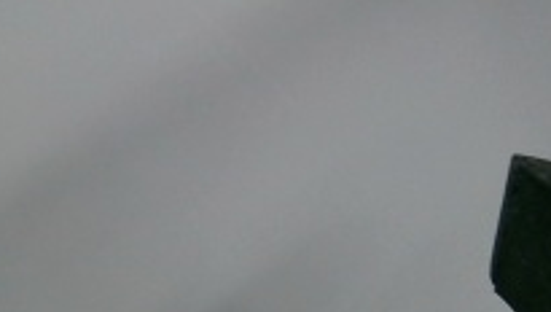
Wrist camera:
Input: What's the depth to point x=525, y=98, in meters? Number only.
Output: 0.205
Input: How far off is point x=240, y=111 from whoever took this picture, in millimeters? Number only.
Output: 197
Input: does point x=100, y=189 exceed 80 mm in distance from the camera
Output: Yes.
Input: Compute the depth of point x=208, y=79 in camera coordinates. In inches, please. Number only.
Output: 8.1
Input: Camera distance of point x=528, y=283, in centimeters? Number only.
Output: 9.8
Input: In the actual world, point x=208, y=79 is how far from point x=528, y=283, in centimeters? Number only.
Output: 13.2
